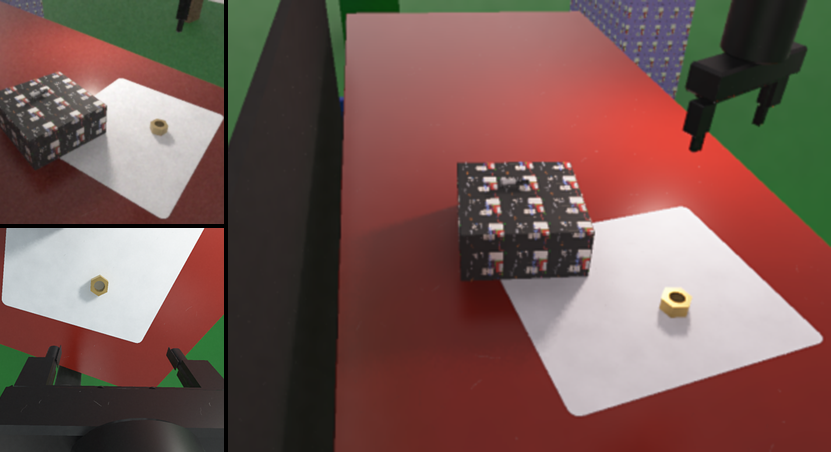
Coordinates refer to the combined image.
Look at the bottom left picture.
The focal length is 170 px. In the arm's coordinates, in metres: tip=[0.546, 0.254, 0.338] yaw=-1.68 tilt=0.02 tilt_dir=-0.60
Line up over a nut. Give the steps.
Nut: at (103, 290)
Spot straight below the gripper: (101, 286)
Error right in the picture ≈ 0.004 m
Error up in the picture ≈ -0.005 m
Picture right, in the arm's axes = (cos(yaw), sin(yaw)) = (cos(-1.68), sin(-1.68)) = (-0.109, -0.994)
Picture up, in the arm's axes = (-sin(yaw), cos(yaw)) = (0.994, -0.109)
Move = error right × picture right + error up × picture up = 0.004 × (-0.109, -0.994) + (-0.005) × (0.994, -0.109) = (-0.005, -0.003) m
Goal = tip + move = (0.546, 0.254) + (-0.005, -0.003) = (0.541, 0.251) m
Length of the move = √((-0.005)² + (-0.003)²) = 0.006 m
Lined up already (within 0.02 m)? 0.006 < 0.02, so yes
